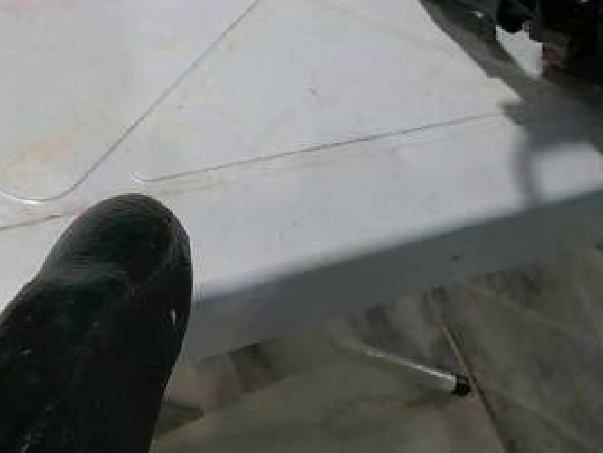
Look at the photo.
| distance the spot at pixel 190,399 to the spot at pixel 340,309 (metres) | 0.72 |
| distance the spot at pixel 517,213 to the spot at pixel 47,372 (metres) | 0.16 |
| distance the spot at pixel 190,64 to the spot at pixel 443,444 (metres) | 0.78 |
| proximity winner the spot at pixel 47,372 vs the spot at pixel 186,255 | spot at pixel 47,372 |
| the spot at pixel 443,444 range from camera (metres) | 0.89 |
